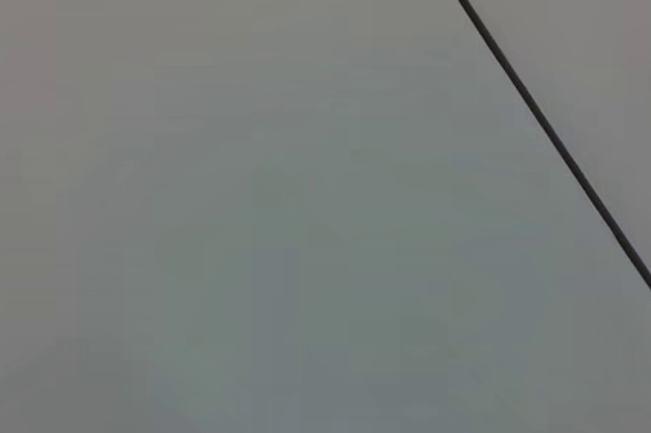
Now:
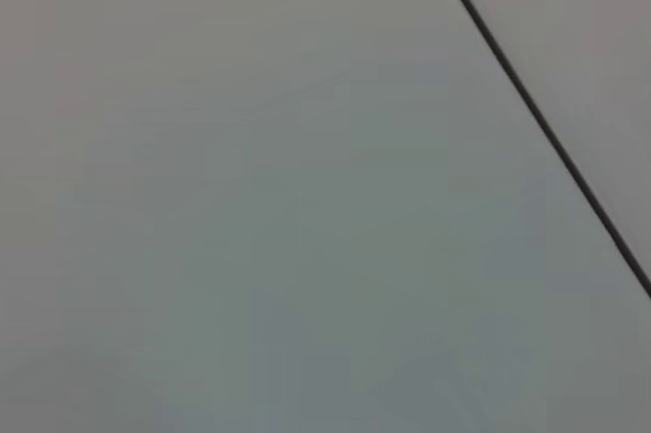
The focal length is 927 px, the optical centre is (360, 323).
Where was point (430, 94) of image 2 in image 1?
[431, 95]
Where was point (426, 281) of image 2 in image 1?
[430, 280]
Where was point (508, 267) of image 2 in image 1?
[512, 265]
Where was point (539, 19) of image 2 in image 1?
[538, 20]
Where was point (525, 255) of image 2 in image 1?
[528, 252]
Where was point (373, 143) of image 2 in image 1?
[376, 144]
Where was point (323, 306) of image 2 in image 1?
[329, 306]
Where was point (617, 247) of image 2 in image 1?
[619, 243]
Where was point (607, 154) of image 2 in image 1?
[606, 152]
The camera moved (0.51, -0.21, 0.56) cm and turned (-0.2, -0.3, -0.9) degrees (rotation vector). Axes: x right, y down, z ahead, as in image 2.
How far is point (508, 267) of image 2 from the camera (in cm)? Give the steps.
Same point in image 1: (512, 265)
Lens distortion: small
Corrected for the turn = (512, 265) rotated by (0.2, 0.3, 0.9) degrees = (518, 264)
Parallax in x = 518 − 508 = 10 px
Pixels from centre = 518 − 360 = 158 px
Depth = (focal length × move right − pixels from centre × move ahead) / parallax = (927 × 0.51 − 158 × 0.56) / 10 = (472.77 − 88.48) / 10 = 384.29 / 10 = 38.4 cm
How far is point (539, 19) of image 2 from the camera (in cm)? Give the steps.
Same point in image 1: (538, 20)
Lens distortion: small
Corrected for the turn = (538, 20) rotated by (0.2, 0.3, 0.9) degrees = (548, 19)
Parallax in x = 548 − 539 = 9 px, too small to triangulate
Estimated depth ≈ 39.7 cm
